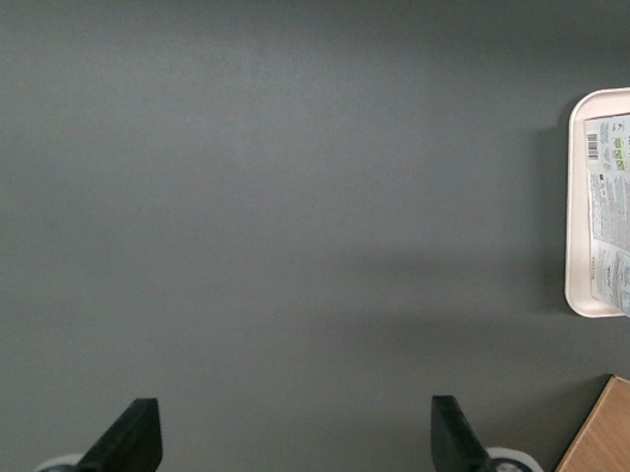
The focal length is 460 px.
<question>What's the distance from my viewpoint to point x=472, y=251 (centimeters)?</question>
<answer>55.6 cm.</answer>
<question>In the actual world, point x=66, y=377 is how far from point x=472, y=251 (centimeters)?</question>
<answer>55.5 cm.</answer>
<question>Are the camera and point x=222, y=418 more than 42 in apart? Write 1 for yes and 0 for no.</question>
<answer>0</answer>
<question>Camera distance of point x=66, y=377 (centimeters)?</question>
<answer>62.0 cm.</answer>
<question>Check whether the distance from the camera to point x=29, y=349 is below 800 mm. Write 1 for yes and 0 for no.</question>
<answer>1</answer>
